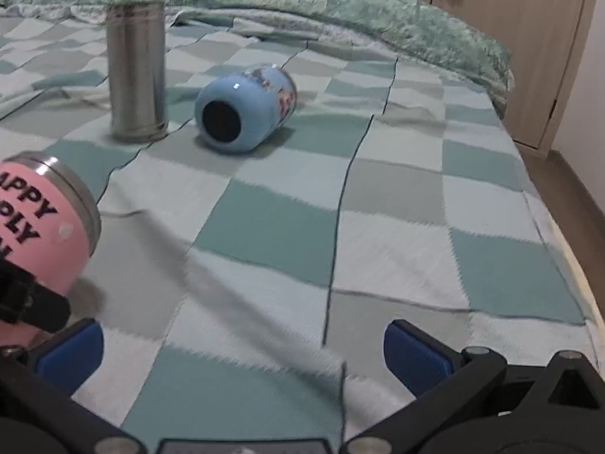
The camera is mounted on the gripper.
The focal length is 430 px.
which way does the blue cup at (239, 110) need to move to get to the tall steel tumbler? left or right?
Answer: left
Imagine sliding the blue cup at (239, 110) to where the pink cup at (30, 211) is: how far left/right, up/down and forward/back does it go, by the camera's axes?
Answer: 9.0 cm to the left, 9.9 cm down, 21.6 cm back
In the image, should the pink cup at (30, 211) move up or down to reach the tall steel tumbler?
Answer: up
